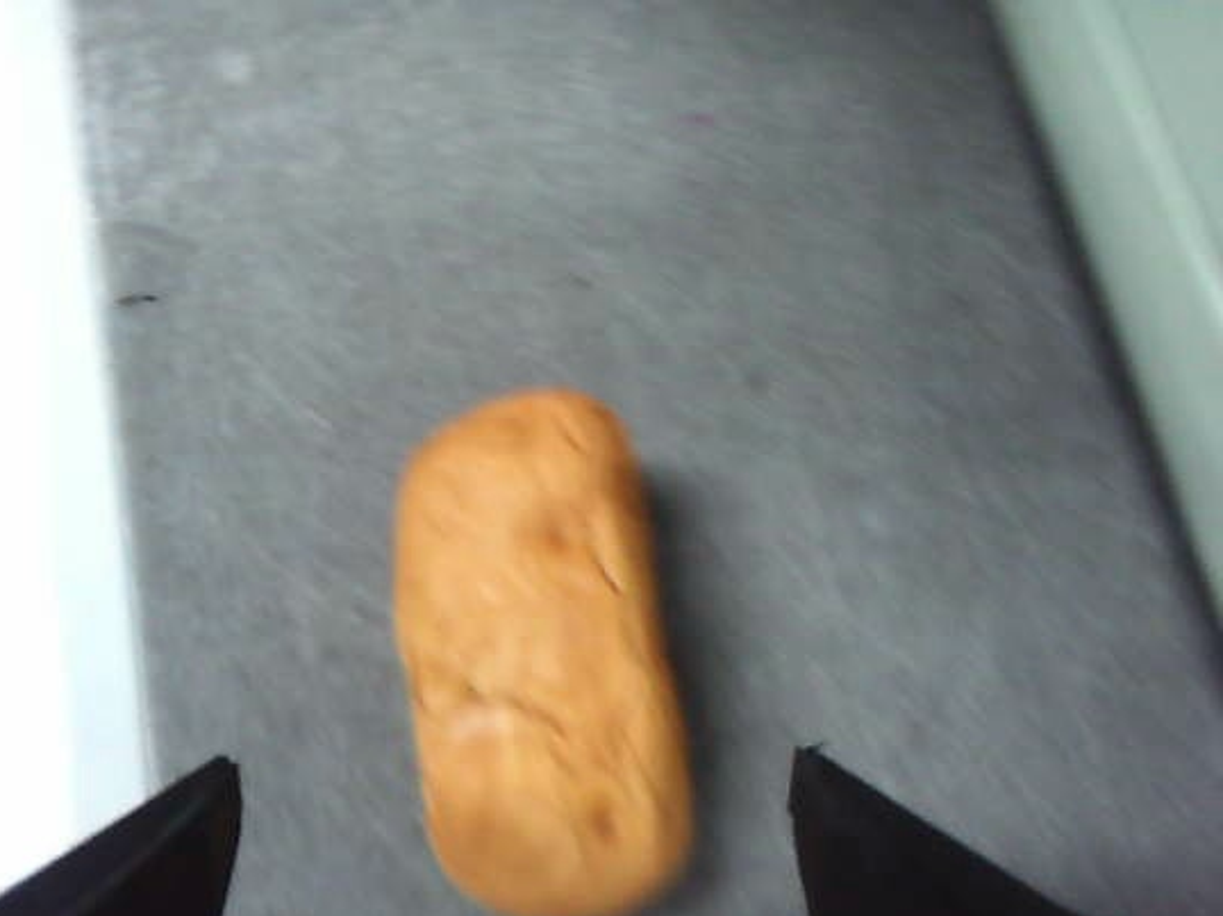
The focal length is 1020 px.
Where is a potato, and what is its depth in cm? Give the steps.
Pixel: (544, 651)
Edges: (407, 682), (665, 641)
Size in pixels = √((665 − 407)² + (682 − 641)²) = 261 px
Real size ≈ 4.5 cm
Distance from the camera = focal length × real size / size in pixels = 1020 × 4.5 / 261 = 17.6 cm
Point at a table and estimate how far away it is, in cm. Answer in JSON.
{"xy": [860, 294], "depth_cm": 23.9}
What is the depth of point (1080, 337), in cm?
23.4
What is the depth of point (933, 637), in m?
0.217
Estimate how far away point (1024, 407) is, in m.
0.230
